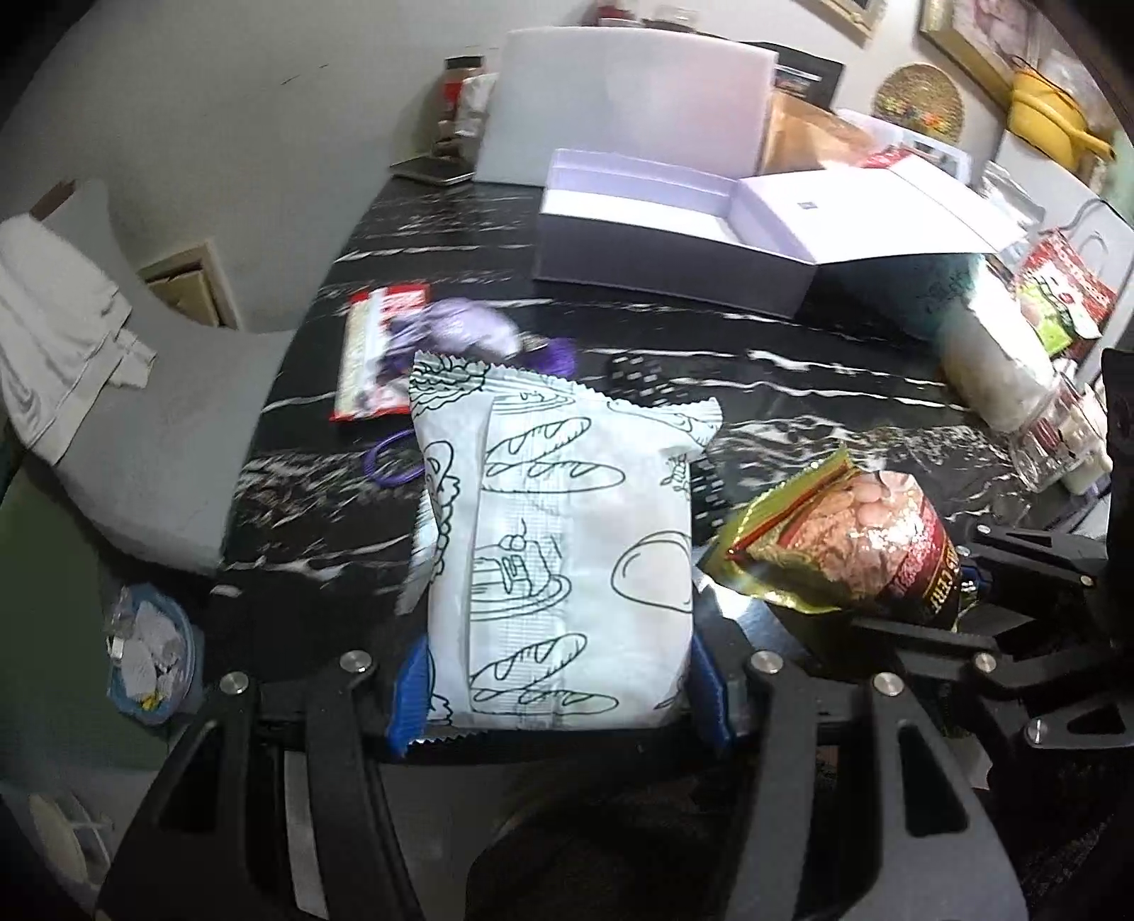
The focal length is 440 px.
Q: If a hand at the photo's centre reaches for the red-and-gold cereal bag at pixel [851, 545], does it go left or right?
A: right
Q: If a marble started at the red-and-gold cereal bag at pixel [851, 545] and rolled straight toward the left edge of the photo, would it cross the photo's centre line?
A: yes
